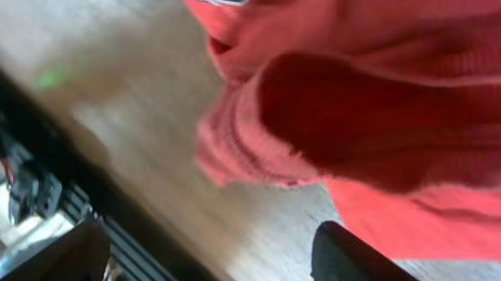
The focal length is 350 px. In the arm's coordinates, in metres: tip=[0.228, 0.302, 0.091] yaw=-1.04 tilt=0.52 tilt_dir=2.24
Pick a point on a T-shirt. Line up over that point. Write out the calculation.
T-shirt: at (379, 17)
Going straight down, the gripper lands at: (311, 95)
Error right in the image ≈ 0.025 m
Error up in the image ≈ 0.051 m
Image right, in the arm's axes = (cos(yaw), sin(yaw)) = (cos(-1.04), sin(-1.04)) = (0.506, -0.862)
Image up, in the arm's axes = (-sin(yaw), cos(yaw)) = (0.862, 0.506)
Move = error right * image right + error up * image up = 0.025 * (0.506, -0.862) + 0.051 * (0.862, 0.506) = (0.057, 0.004) m
Goal = tip + move = (0.228, 0.302) + (0.057, 0.004) = (0.285, 0.306) m
Length of the move = sqrt(0.057^2 + 0.004^2) = 0.057 m
Already lined up (within 0.02 m)? 0.057 >= 0.02, so no
